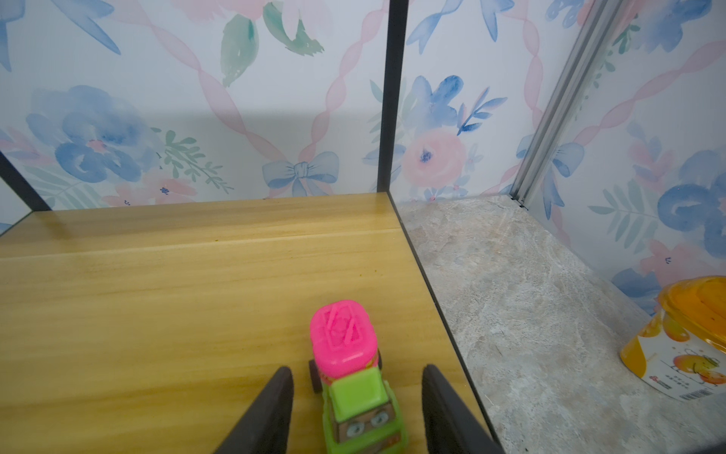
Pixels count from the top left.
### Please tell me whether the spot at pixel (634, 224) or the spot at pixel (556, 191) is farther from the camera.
spot at pixel (556, 191)

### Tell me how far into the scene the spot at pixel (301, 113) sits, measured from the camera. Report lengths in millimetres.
427

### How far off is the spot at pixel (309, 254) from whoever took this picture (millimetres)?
177

